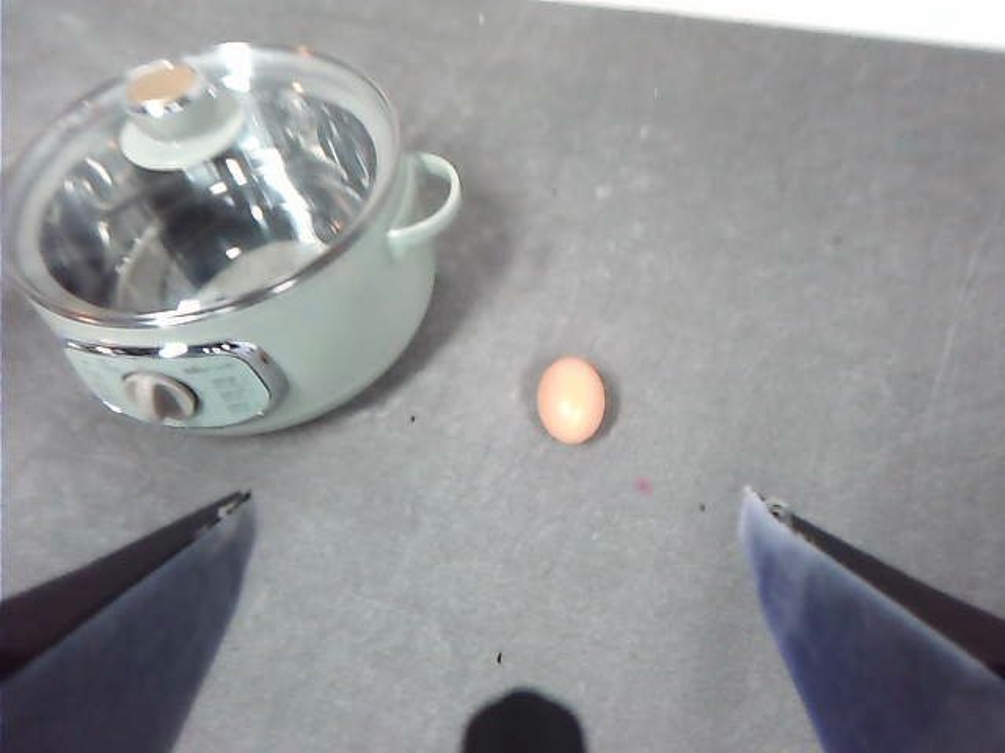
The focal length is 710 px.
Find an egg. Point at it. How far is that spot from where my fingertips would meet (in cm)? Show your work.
Where the fingertips would meet: pixel (514, 510), depth ≈ 13.4 cm
Egg: pixel (570, 388), depth ≈ 43.4 cm
Forward = object depth − fingertip depth = 43.4 − 13.4 = 30.0 cm
Right of the fingertips ≈ 3.4 cm
Down from the fingertips ≈ -1.7 cm
Total distance = √(forward² + right² + down²) = √(30.0² + 3.4² + (-1.7)²) = 30.2 cm
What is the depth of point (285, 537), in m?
0.432
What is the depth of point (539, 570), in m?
0.411
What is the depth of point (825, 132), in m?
0.594
